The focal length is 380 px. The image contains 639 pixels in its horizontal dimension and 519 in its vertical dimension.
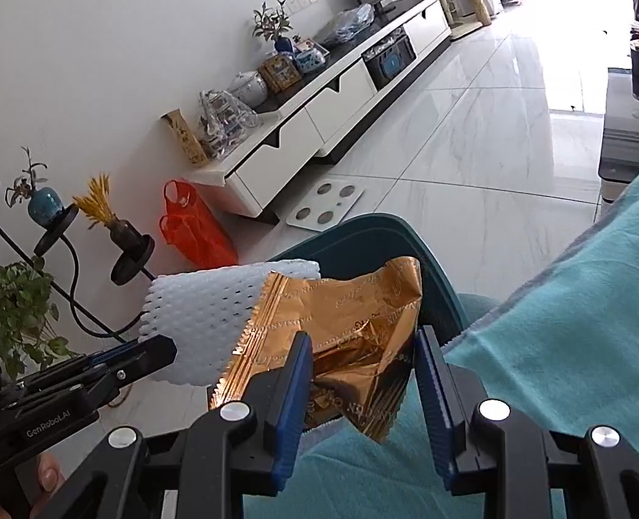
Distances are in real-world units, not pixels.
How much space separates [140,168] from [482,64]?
6.276ft

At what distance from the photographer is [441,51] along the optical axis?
2186 millimetres

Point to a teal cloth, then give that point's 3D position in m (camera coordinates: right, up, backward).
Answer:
(634, 376), at (0.116, -0.046, -0.100)

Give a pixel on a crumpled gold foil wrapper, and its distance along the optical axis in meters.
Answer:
[353,328], 0.123 meters

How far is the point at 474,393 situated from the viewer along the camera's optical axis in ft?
0.265

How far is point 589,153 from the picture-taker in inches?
41.96

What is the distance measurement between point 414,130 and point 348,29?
760 millimetres

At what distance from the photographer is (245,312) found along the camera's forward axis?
0.199m

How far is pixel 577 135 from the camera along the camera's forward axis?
1.150 m

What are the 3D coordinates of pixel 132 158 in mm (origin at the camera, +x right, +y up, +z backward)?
(-829, 428, -1478)

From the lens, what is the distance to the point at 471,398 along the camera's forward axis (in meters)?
0.080

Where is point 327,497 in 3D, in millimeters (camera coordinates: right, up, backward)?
(1, -98, -134)

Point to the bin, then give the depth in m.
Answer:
[389, 240], 0.318 m

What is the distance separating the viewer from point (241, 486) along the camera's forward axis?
2.59 inches

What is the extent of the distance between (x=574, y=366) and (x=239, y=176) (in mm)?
1473

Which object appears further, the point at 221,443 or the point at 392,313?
the point at 392,313

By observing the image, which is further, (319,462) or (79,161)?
(79,161)

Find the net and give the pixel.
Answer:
(202,321)

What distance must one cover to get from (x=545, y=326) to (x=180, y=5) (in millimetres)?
1916

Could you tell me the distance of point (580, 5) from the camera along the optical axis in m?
1.893
